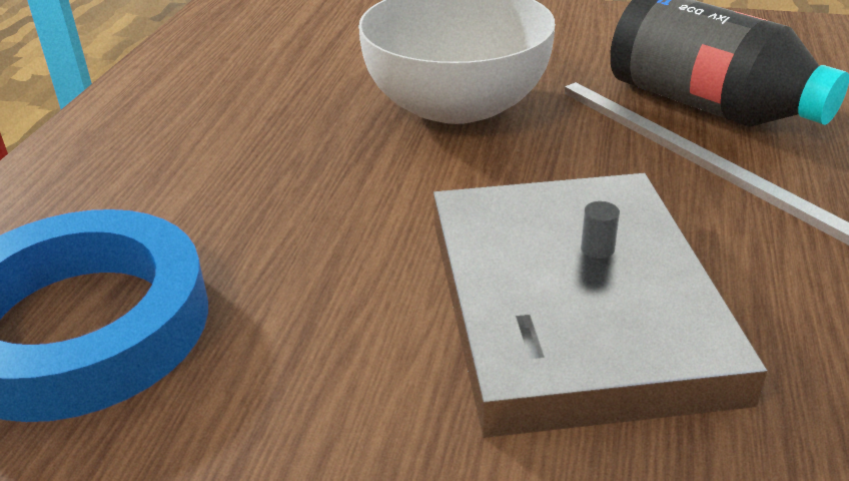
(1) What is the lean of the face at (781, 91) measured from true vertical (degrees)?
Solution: 9
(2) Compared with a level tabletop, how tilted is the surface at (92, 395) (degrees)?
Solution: 90
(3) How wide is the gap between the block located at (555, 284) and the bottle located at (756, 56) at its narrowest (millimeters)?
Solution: 91
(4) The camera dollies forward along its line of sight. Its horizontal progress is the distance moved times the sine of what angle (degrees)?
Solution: 54
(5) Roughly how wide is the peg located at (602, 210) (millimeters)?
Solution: 15
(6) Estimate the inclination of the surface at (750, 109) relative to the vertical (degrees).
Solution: 18
